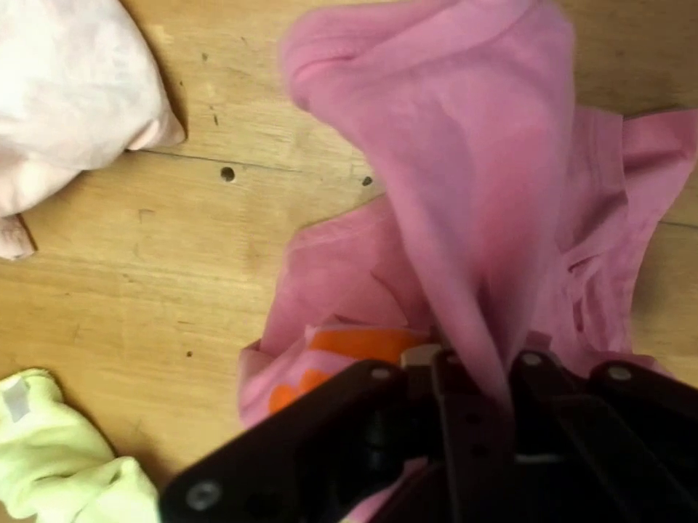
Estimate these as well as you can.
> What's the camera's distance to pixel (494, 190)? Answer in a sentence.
From the viewpoint of this photo, pixel (494, 190) is 15.2 centimeters away.
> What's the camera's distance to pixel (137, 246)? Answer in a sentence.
From the viewpoint of this photo, pixel (137, 246) is 36.8 centimeters away.
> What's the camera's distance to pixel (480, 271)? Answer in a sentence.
From the viewpoint of this photo, pixel (480, 271) is 14.7 centimeters away.
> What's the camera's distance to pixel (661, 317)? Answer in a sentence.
From the viewpoint of this photo, pixel (661, 317) is 30.2 centimeters away.
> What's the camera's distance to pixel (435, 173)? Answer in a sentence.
From the viewpoint of this photo, pixel (435, 173) is 15.0 centimeters away.
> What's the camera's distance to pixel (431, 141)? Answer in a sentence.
From the viewpoint of this photo, pixel (431, 141) is 15.4 centimeters away.
